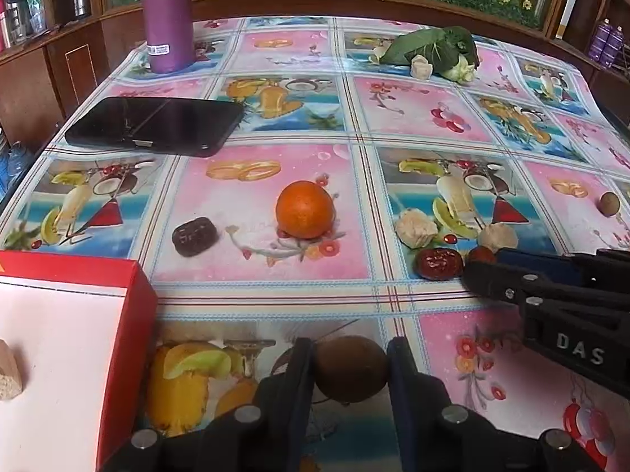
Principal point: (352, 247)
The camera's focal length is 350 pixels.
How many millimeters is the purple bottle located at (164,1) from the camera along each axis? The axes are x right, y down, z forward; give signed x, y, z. (-216, -301, 278)
